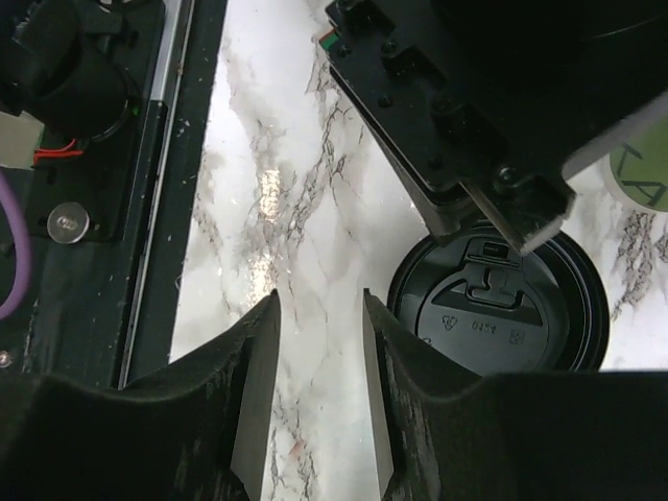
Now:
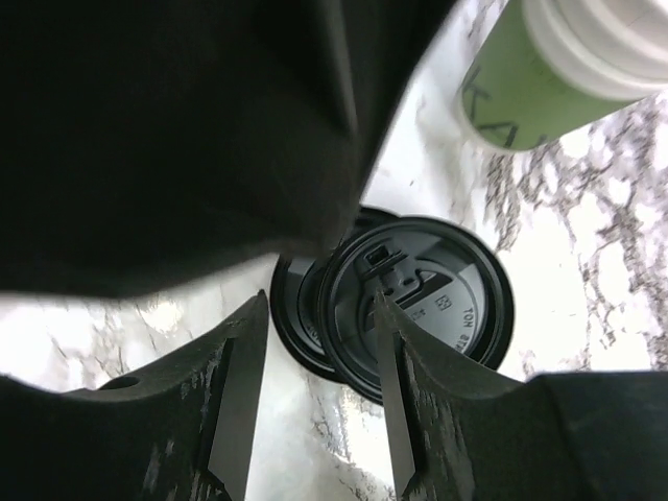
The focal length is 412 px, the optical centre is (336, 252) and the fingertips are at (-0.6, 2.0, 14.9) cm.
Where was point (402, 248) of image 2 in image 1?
[521, 264]
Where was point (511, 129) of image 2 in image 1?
[659, 190]
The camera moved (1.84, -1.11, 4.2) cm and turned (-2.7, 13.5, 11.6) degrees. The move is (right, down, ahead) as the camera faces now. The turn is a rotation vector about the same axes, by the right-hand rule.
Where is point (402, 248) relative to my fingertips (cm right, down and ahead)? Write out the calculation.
Match in image 1: (521, 264)
Lens distortion: too large to triangulate
Depth by eye: about 20.0 cm
Right of the camera = (x - centre x) * depth / focal length = (402 - 336) * 20.0 / 412 = 3.2 cm
Down from the camera = (y - centre y) * depth / focal length = (248 - 252) * 20.0 / 412 = -0.2 cm
From the fingertips = (right, down, depth) - fingertips = (3.2, -0.2, 20.0) - (-0.6, 2.0, 14.9) = (3.8, -2.2, 5.1) cm
If I closed now, would that point be between the fingertips? no
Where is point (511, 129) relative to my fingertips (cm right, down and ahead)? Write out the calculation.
Match in image 1: (659, 190)
Lens distortion: small
Without the rotation = (659, 190) rotated by (2.7, -13.5, -11.6) degrees = (510, 132)
Shift in y = 132 - 129 = 3 px, too small to triangulate
Depth by eye: about 22.3 cm
Right of the camera = (x - centre x) * depth / focal length = (511 - 336) * 22.3 / 412 = 9.5 cm
Down from the camera = (y - centre y) * depth / focal length = (129 - 252) * 22.3 / 412 = -6.7 cm
From the fingertips = (right, down, depth) - fingertips = (9.5, -6.7, 22.3) - (-0.6, 2.0, 14.9) = (10.1, -8.7, 7.4) cm
If I closed now, would that point be between the fingertips? no
